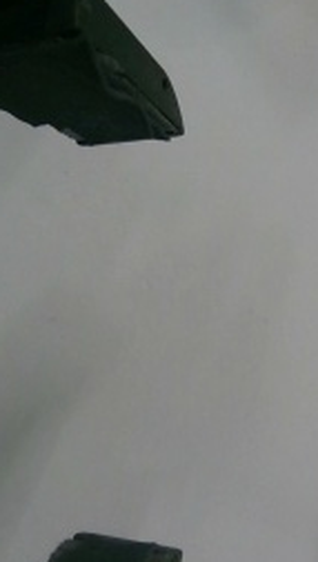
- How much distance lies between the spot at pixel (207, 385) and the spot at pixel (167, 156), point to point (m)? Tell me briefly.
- Around 0.082 meters, point to point.
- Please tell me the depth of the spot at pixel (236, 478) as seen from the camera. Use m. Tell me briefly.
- About 0.172 meters.
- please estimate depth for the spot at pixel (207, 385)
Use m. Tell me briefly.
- Around 0.171 meters.
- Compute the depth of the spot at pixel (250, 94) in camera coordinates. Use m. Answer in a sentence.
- It's roughly 0.194 meters from the lens.
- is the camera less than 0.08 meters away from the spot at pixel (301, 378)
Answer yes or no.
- no
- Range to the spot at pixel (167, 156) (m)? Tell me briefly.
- About 0.172 meters.
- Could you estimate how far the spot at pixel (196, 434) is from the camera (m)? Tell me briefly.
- 0.166 meters, roughly.
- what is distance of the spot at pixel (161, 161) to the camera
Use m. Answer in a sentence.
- It's about 0.170 meters away.
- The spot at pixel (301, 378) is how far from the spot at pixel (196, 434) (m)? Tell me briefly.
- About 0.054 meters.
